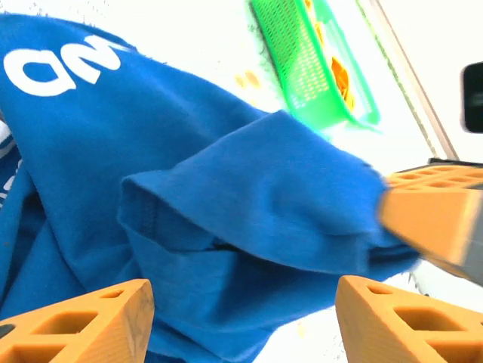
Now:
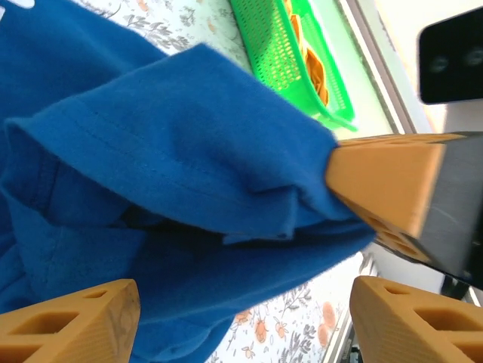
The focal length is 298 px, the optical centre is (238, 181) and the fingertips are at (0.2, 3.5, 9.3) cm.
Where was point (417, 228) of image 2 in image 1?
[459, 258]
